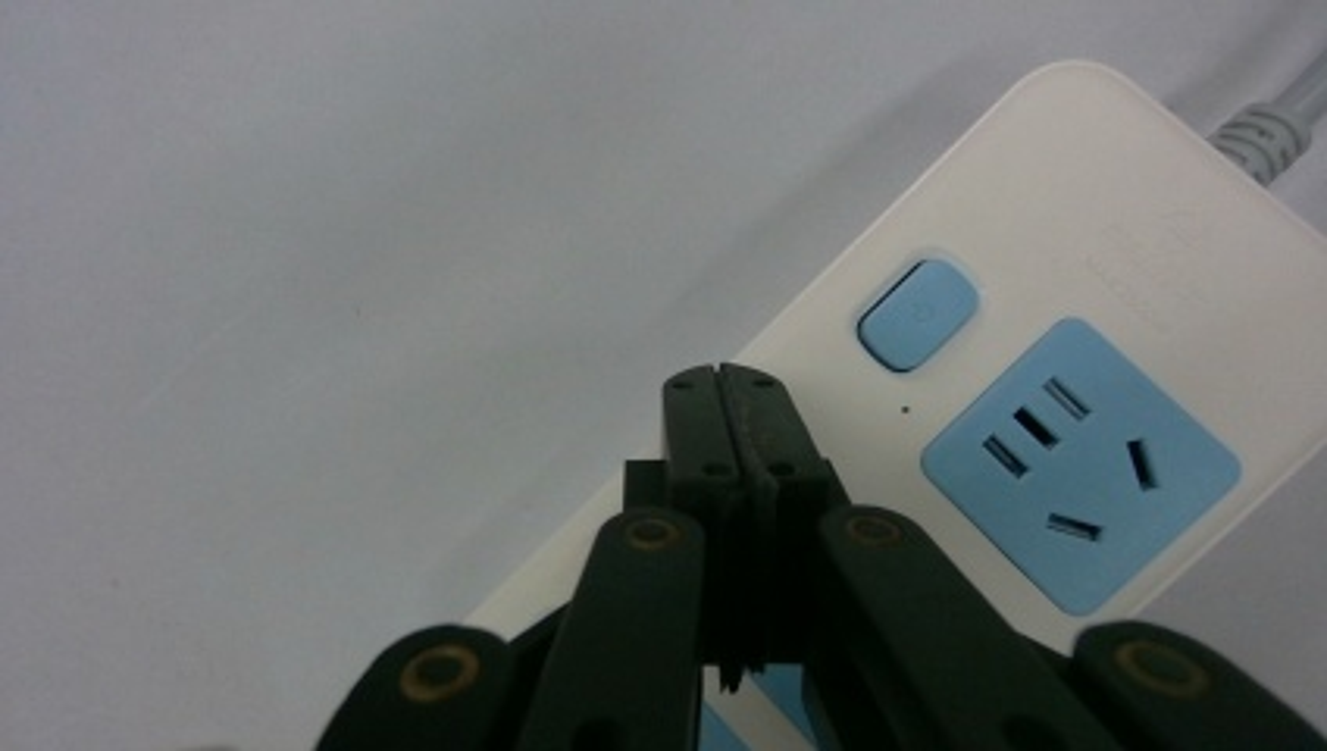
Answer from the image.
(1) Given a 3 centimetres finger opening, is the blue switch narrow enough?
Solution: Yes.
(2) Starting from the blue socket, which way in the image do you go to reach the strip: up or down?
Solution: up
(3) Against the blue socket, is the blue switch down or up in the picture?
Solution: up
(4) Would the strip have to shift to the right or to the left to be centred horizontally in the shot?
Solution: left
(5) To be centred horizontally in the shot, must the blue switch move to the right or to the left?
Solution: left
